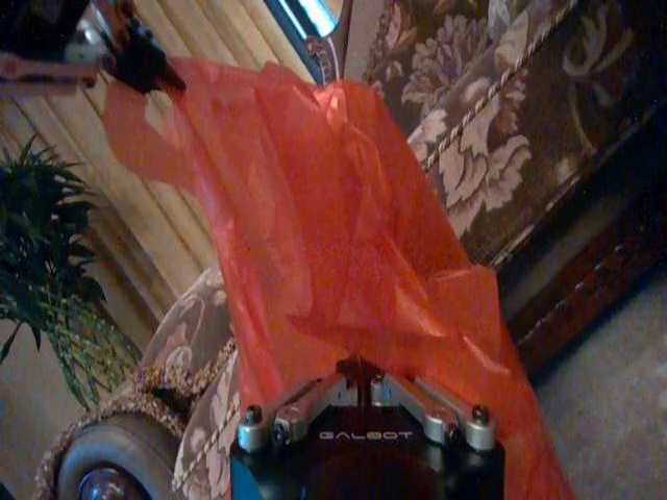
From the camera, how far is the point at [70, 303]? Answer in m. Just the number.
1.63
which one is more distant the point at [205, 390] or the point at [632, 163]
point at [205, 390]
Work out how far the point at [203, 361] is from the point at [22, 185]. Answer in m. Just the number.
1.44
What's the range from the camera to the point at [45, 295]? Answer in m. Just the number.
1.59
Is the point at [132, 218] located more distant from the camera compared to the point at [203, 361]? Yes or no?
Yes
